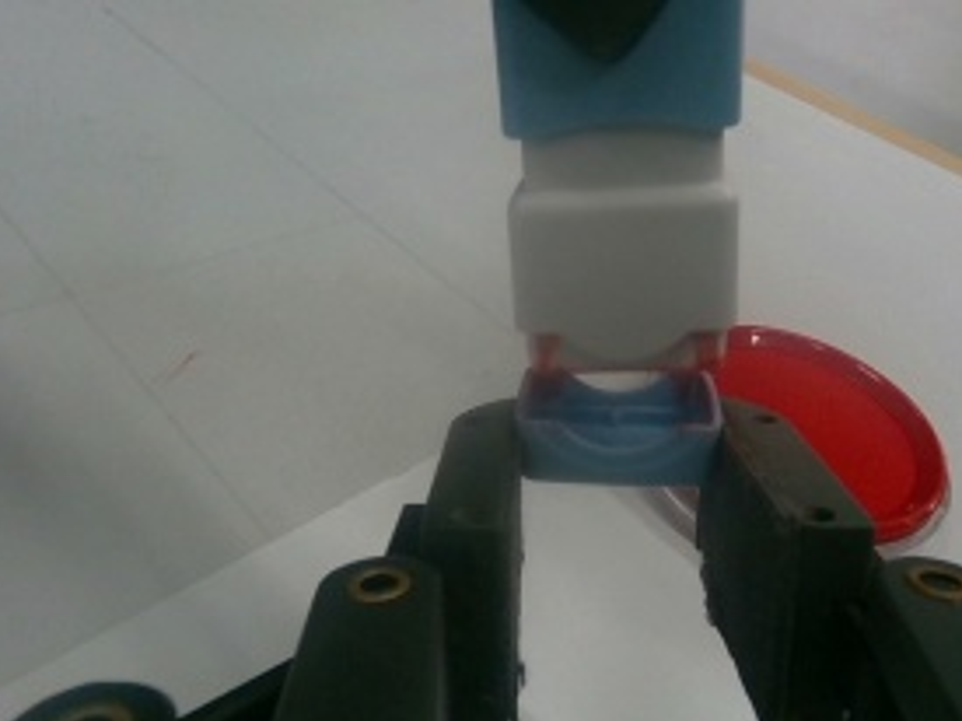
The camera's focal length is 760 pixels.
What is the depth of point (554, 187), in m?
0.081
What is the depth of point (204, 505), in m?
0.159
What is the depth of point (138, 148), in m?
0.255
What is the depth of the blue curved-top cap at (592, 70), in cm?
7.6
